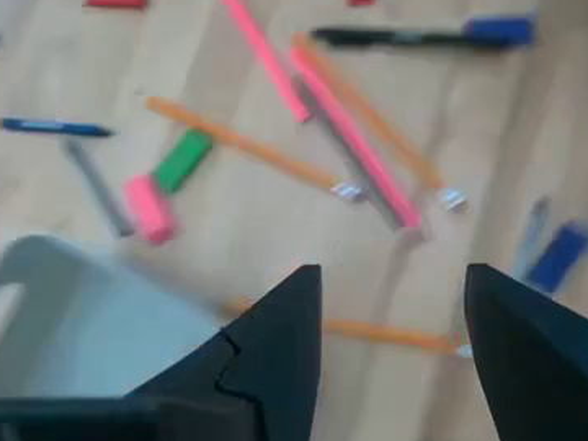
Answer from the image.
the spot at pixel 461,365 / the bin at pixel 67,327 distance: 27.3 centimeters
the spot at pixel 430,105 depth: 37.0 centimeters
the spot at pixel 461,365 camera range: 34.3 centimeters
